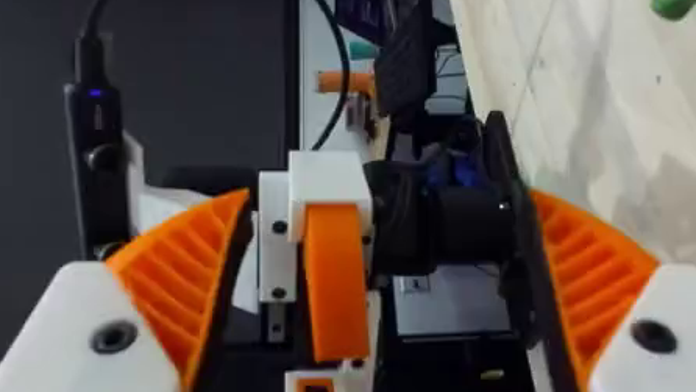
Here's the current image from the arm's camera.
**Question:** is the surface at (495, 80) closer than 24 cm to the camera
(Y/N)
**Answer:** N

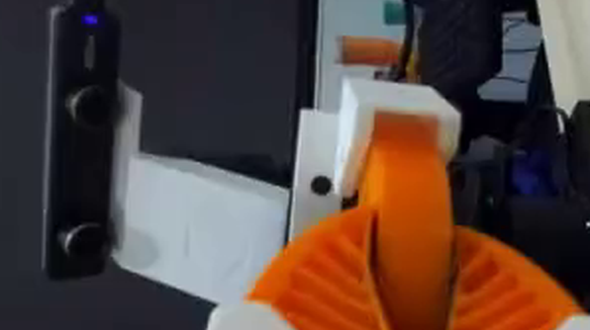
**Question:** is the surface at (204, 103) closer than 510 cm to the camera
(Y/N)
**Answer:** Y

